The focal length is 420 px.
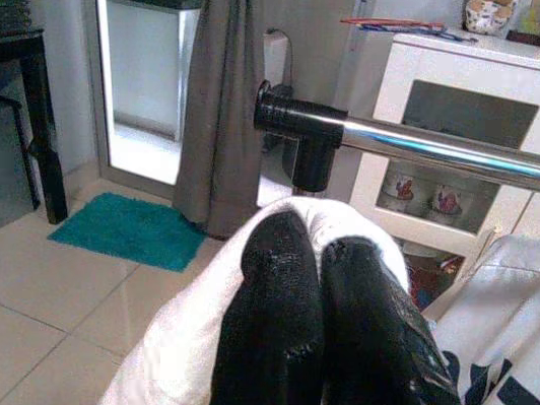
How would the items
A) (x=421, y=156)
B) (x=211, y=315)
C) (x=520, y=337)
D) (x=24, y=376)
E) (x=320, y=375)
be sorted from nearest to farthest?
(x=320, y=375) < (x=211, y=315) < (x=421, y=156) < (x=520, y=337) < (x=24, y=376)

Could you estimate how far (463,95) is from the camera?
0.83 m

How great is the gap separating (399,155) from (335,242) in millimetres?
190

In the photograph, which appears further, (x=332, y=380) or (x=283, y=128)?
(x=283, y=128)

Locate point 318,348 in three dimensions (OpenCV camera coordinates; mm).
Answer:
(7, 22, 62)

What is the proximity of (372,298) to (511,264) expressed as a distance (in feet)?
1.29

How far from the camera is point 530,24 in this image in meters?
0.96

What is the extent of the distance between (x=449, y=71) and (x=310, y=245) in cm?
86.0

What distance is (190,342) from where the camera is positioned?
4.29 inches

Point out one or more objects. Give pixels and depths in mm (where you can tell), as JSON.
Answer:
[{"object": "grey curtain", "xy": [217, 88], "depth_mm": 1260}, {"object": "teal mat", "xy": [126, 229]}]

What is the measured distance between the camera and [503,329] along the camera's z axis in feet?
1.28

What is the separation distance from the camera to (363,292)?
66mm

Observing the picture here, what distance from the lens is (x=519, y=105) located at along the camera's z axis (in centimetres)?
80.3

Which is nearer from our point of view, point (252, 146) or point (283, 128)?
point (283, 128)

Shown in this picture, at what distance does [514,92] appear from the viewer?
79.2 cm

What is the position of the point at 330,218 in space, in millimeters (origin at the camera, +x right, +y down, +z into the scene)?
(14, 4, 92)

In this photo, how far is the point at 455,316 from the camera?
44.1 centimetres
